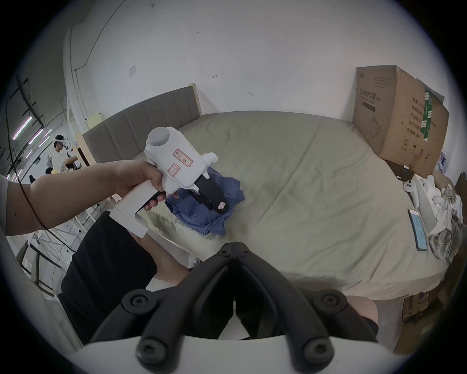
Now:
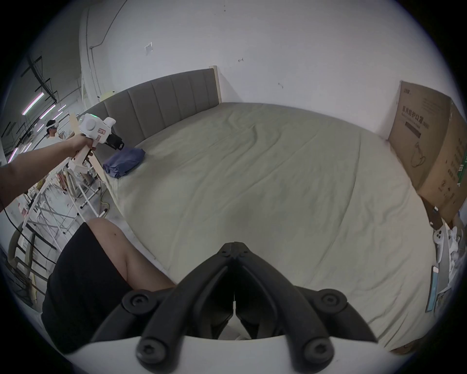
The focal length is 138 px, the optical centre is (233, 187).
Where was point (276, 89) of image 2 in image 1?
[247, 97]
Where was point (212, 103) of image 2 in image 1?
[194, 116]
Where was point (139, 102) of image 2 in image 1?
[134, 121]
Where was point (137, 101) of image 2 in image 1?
[131, 120]
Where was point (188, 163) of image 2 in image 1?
hidden
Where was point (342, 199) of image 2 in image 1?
[293, 166]
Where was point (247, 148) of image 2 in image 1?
[223, 146]
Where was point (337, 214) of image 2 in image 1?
[287, 175]
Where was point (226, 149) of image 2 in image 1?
[208, 149]
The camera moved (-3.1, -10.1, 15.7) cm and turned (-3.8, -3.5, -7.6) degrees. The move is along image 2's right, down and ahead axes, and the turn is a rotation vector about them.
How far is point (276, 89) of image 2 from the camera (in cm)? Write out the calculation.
Match in image 1: (247, 97)
Lens distortion: too large to triangulate
Depth: about 88.1 cm
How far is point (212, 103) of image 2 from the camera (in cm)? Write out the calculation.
Match in image 1: (194, 116)
Lens distortion: too large to triangulate
Depth: about 109.0 cm
